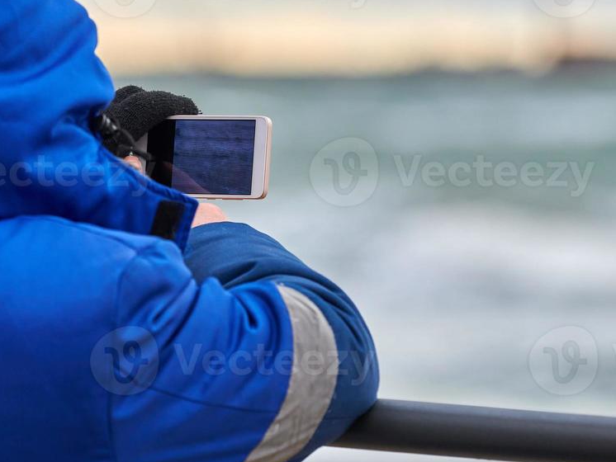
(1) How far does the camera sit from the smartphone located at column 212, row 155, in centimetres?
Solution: About 196.1 centimetres.
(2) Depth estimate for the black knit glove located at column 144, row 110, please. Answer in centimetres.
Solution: About 196.0 centimetres.
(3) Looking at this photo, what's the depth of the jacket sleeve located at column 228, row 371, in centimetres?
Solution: About 155.3 centimetres.
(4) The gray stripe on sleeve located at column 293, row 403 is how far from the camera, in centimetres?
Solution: About 159.4 centimetres.
